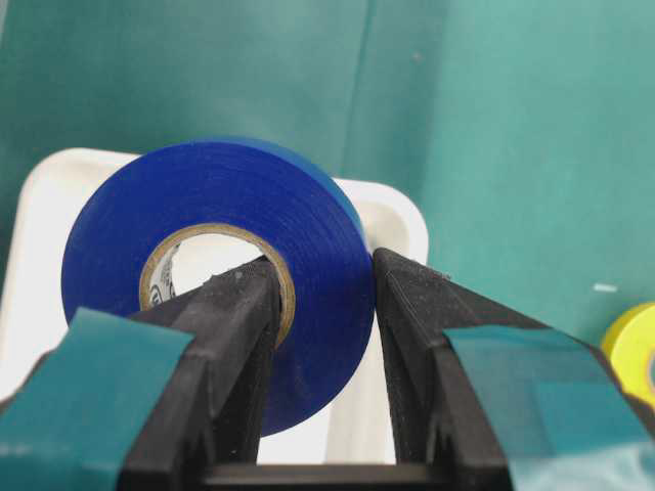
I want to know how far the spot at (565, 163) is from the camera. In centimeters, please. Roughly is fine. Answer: About 38 cm.
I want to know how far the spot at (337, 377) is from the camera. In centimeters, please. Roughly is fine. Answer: About 16 cm.
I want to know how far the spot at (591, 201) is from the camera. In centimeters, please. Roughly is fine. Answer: About 37 cm.
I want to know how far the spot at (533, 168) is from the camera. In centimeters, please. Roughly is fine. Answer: About 38 cm.
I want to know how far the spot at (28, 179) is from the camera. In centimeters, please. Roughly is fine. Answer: About 36 cm.
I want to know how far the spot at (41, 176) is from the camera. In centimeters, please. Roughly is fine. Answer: About 36 cm.
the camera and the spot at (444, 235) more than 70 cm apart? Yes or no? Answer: No.
